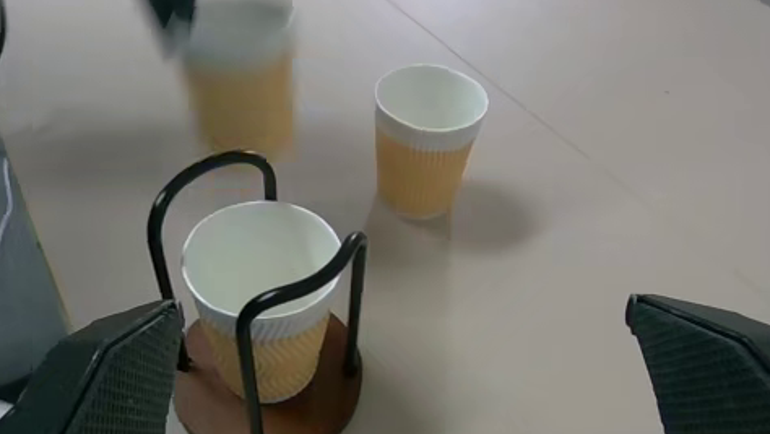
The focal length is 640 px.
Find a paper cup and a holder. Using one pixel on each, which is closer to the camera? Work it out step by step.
Paper cup: pixel (432, 109), depth ≈ 42.7 cm
Holder: pixel (317, 415), depth ≈ 32.9 cm
Depths: 32.9 < 42.7
Closer: holder
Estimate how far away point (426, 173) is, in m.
0.408
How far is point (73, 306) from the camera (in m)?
0.376
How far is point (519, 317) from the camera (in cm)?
38.6
